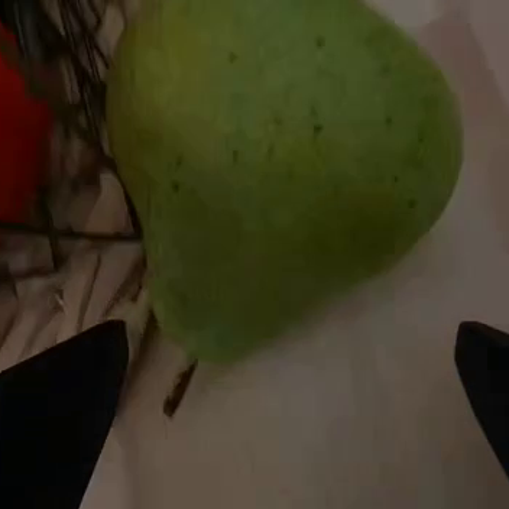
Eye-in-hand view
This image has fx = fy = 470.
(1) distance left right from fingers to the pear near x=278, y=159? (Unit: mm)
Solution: Left 6 mm.
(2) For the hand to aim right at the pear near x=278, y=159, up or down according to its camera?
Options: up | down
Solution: up
